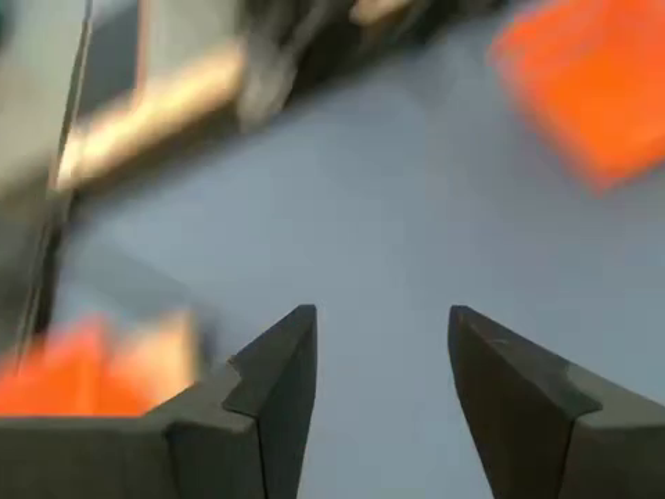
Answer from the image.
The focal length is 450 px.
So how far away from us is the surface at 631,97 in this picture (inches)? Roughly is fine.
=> 13 in or so.
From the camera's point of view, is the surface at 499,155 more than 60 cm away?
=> no
